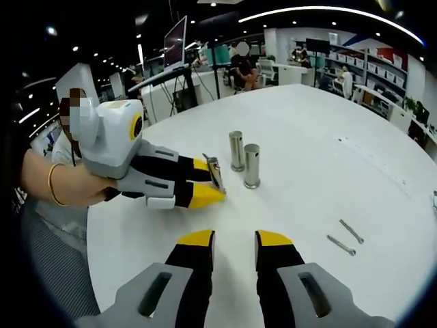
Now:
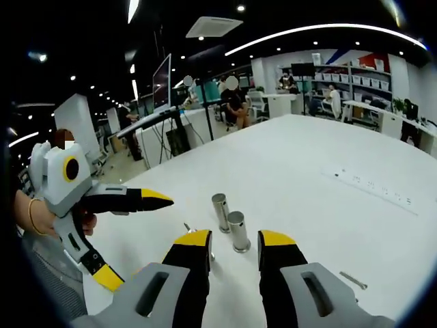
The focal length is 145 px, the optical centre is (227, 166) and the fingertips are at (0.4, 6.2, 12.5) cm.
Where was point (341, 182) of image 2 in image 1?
[345, 147]
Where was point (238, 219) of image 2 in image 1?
[254, 149]
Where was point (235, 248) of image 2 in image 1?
[246, 184]
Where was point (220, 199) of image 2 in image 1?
[236, 135]
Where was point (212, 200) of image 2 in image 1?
[229, 136]
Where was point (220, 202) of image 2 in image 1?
[236, 137]
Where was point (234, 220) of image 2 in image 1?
[250, 149]
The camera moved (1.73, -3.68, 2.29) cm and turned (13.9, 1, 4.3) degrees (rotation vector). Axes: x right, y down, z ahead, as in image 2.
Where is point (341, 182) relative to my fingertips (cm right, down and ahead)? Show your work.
Same point in image 1: (345, 147)
Lens distortion: too large to triangulate
Depth ≈ 24.1 cm
Right of the camera ≈ 24.5 cm
Down from the camera ≈ 3.3 cm
From the fingertips = (right, down, depth) - fingertips = (24.5, 3.3, 24.1) - (0.4, 6.2, 12.5) = (24.1, -2.9, 11.6) cm
Is that point where the fingertips would close? no
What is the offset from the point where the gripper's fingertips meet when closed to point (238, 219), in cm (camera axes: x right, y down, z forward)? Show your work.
Same point in image 1: (254, 149)
Lens distortion: small
With the camera's turn undone = (254, 149) rotated by (-13.9, -1, -4.3) degrees = (251, 182)
Disparity in y = 182 - 219 = -37 px
Pixels from centre = 182 - 166 = 16 px
Depth = (focal length * move down - pixels from centre * move ahead) / disparity = (145 * (-3.68) - 16 * 2.29) / (-37) = (-533.6 - 36.64) / (-37) = -570.24 / (-37) = 15.4 cm
Right of the camera ≈ 1.2 cm
Down from the camera ≈ 5.8 cm
From the fingertips = (right, down, depth) - fingertips = (1.2, 5.8, 15.4) - (0.4, 6.2, 12.5) = (0.8, -0.4, 2.9) cm
Is that point where the fingertips would close? no
